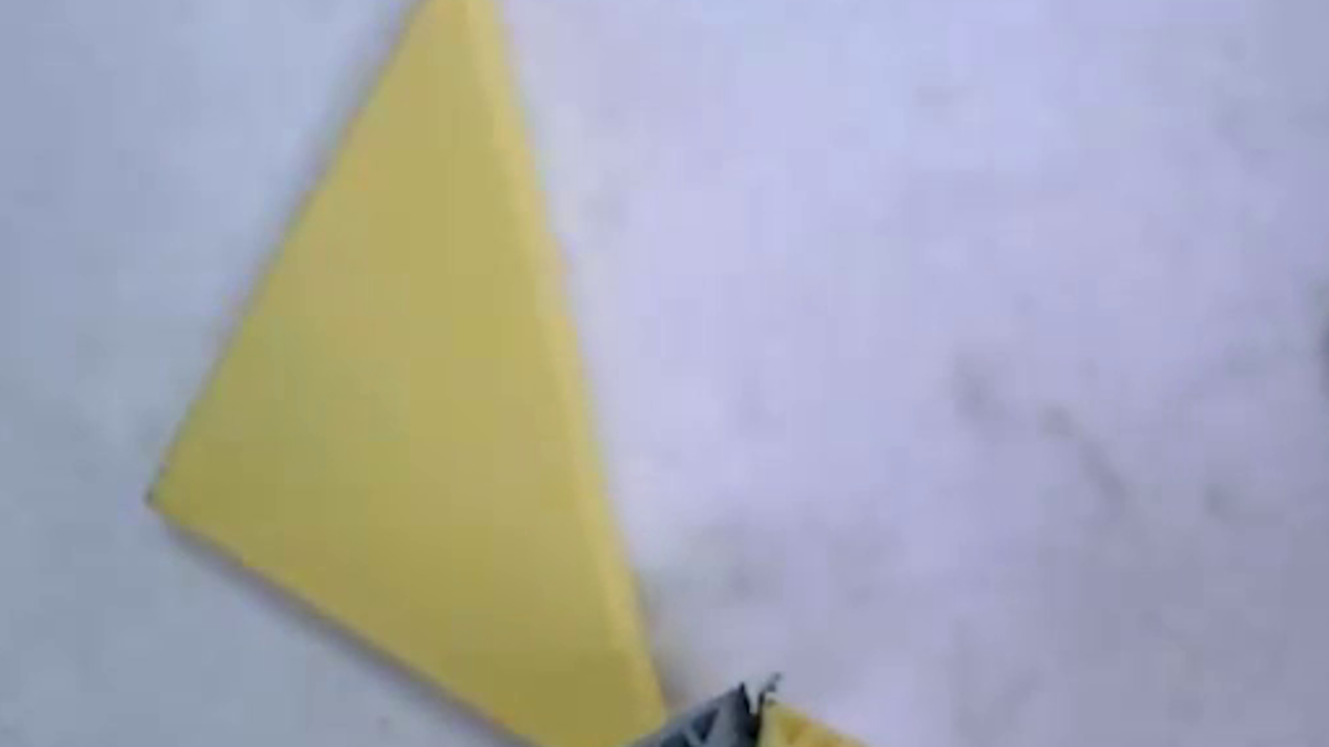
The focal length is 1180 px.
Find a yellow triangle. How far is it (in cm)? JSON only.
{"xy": [385, 447], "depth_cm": 12.9}
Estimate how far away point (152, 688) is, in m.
0.140
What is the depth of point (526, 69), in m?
0.128
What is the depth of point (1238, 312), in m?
0.133
